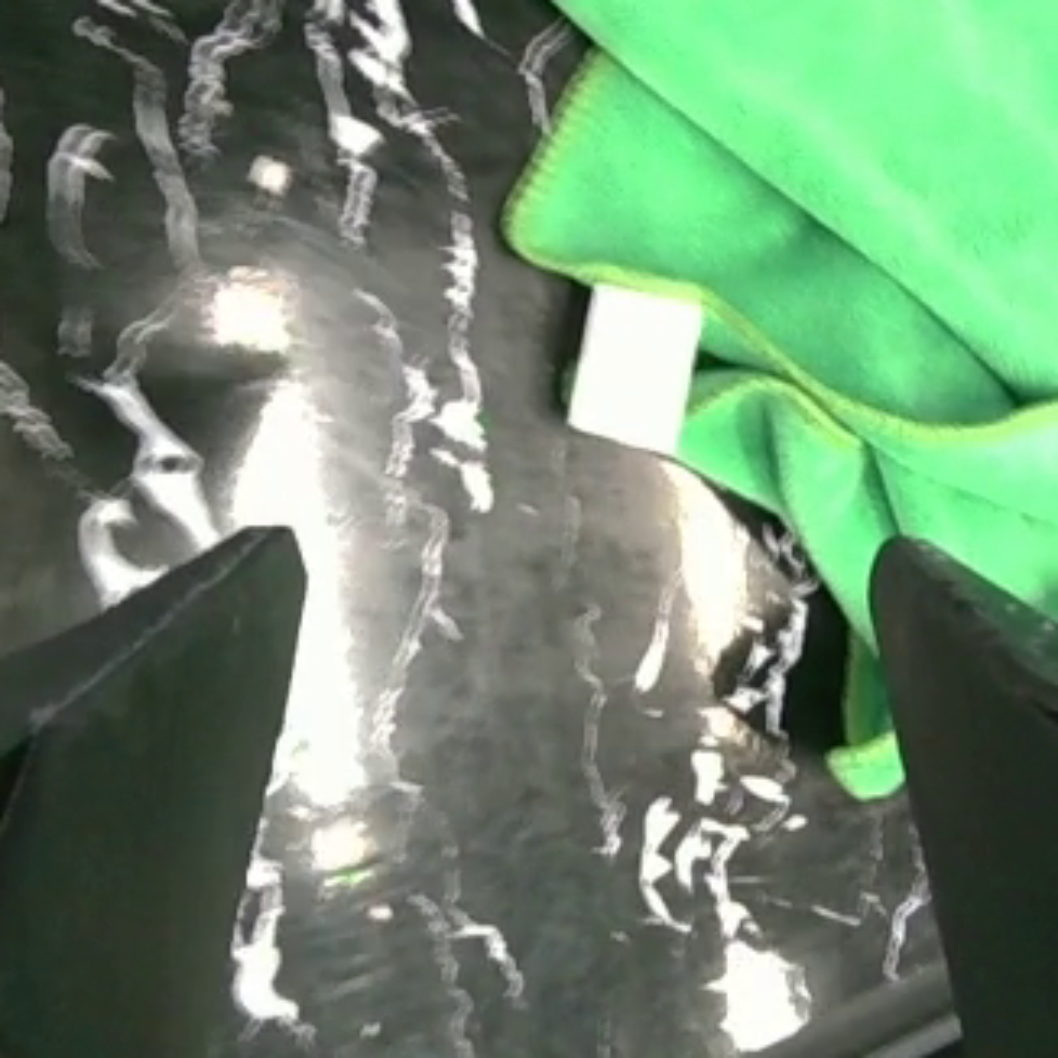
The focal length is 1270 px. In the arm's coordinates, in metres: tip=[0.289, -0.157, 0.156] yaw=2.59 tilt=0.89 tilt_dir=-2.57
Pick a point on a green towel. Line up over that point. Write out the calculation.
Green towel: pixel (838, 128)
Where the gripper would land: (277, 436)
Offset right in the picture ~ 0.134 m
Offset up in the picture ~ 0.073 m
Picture right, in the arm's axes = (cos(yaw), sin(yaw)) = (cos(2.59), sin(2.59)) = (-0.852, 0.524)
Picture up, in the arm's axes = (-sin(yaw), cos(yaw)) = (-0.524, -0.852)
Move = offset right * picture right + offset up * picture up = 0.134 * (-0.852, 0.524) + 0.073 * (-0.524, -0.852) = (-0.152, 0.008) m
Target = tip + move = (0.289, -0.157) + (-0.152, 0.008) = (0.137, -0.149) m
Length of the move = sqrt((-0.152)**2 + 0.008**2) = 0.152 m
Lined up before moving (within 0.02 m)? 0.152 >= 0.02, so no
